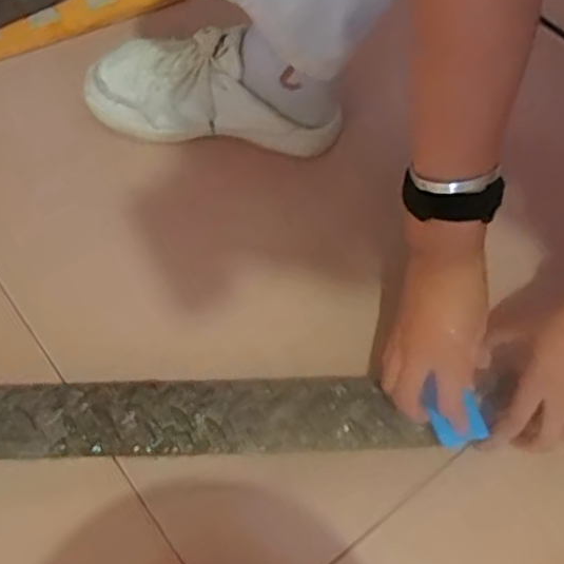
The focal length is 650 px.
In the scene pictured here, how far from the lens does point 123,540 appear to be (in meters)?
0.507

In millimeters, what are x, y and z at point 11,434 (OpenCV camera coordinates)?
(-208, 117, 501)

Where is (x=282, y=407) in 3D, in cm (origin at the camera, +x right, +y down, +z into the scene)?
(0.0, 10.0, 52.8)

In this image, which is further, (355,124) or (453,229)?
(355,124)

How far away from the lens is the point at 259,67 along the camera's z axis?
1.703 feet

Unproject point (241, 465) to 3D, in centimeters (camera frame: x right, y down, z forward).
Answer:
(-3.4, 15.2, 55.0)

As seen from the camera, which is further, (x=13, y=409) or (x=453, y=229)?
(x=13, y=409)

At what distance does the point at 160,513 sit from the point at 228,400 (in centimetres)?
10.4

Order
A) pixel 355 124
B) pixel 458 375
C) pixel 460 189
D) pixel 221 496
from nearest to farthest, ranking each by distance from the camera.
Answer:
1. pixel 460 189
2. pixel 458 375
3. pixel 221 496
4. pixel 355 124

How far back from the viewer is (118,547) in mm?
505

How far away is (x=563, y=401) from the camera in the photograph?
49.8 cm

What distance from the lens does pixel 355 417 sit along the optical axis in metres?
0.531

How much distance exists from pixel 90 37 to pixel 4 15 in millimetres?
80

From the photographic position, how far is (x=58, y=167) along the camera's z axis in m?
0.623

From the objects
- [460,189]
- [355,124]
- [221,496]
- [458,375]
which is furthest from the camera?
[355,124]

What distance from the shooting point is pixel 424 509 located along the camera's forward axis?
1.780 feet

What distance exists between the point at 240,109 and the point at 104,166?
0.168 m

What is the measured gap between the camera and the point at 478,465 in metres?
0.552

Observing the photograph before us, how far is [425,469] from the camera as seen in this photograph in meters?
0.554

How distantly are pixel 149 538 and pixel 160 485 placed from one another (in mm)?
40

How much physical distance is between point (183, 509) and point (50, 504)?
0.342 ft

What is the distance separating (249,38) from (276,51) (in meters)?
0.025

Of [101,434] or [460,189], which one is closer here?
[460,189]
